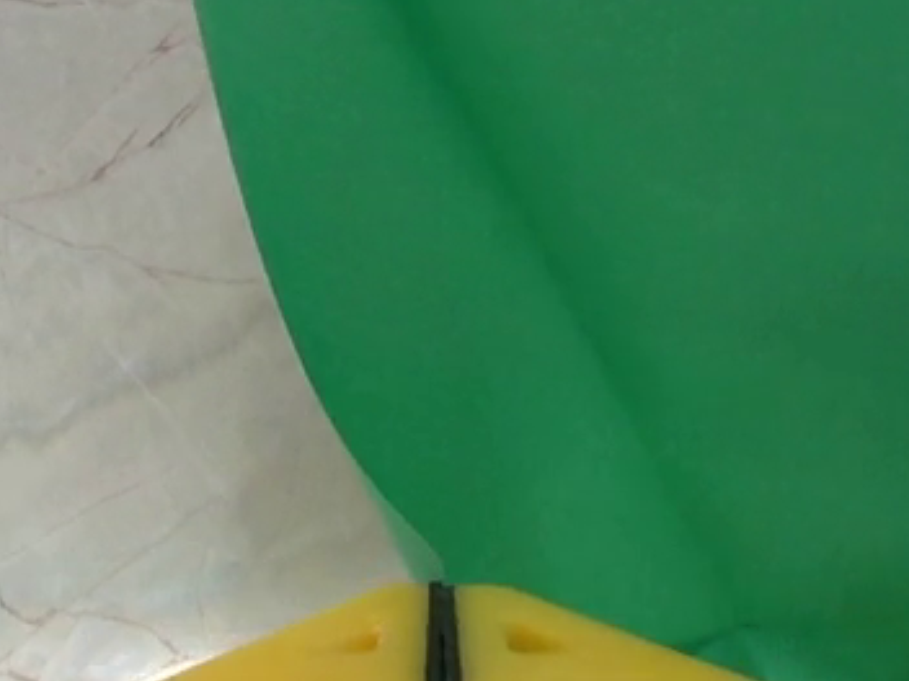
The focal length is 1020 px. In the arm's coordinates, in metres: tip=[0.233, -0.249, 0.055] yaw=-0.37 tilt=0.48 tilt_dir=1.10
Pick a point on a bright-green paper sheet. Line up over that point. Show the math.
Bright-green paper sheet: pixel (675, 130)
Spot straight below the gripper: (425, 531)
Gap right in the image ≈ 0.033 m
Gap up in the image ≈ 0.053 m
Image right, in the arm's axes = (cos(yaw), sin(yaw)) = (cos(-0.37), sin(-0.37)) = (0.932, -0.362)
Image up, in the arm's axes = (-sin(yaw), cos(yaw)) = (0.362, 0.932)
Move = gap right × image right + gap up × image up = 0.033 × (0.932, -0.362) + 0.053 × (0.362, 0.932) = (0.050, 0.037) m
Goal = tip + move = (0.233, -0.249) + (0.050, 0.037) = (0.283, -0.212) m
Length of the move = √(0.050² + 0.037²) = 0.062 m
Already lined up (within 0.02 m)? 0.062 ≥ 0.02, so no
